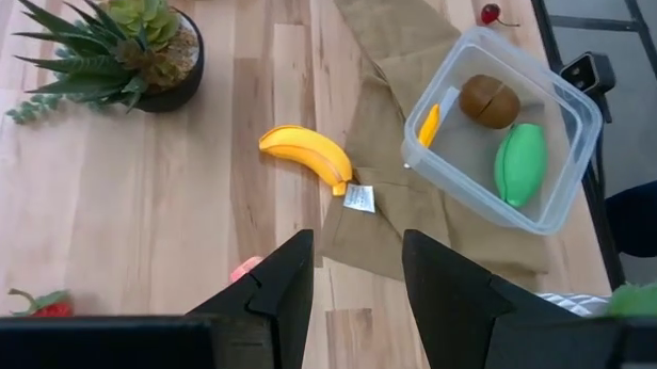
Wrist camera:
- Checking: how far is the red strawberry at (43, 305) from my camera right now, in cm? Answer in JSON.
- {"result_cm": 26.9}
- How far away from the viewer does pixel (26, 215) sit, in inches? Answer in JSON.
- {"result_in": 11.9}
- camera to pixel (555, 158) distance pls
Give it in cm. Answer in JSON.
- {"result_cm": 37.7}
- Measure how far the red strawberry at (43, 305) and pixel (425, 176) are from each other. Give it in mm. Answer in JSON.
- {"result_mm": 352}
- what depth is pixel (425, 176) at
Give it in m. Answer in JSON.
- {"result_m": 0.360}
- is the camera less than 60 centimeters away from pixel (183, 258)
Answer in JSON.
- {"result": true}
